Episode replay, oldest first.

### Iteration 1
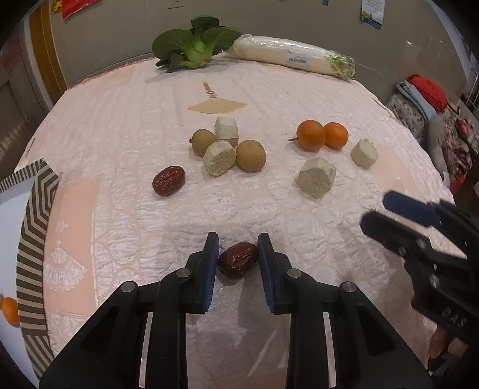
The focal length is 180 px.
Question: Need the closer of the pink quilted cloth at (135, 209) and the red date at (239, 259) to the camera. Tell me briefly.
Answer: The nearer one is the red date.


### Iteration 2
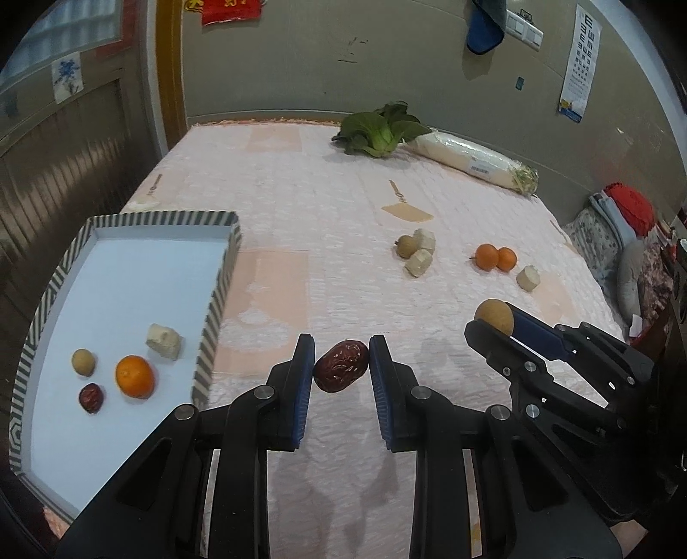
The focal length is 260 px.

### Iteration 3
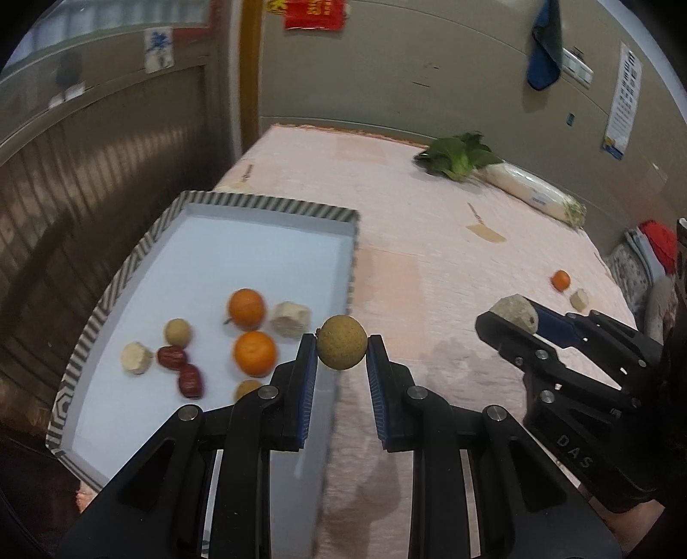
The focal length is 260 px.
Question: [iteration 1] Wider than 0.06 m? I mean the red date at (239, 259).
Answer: No.

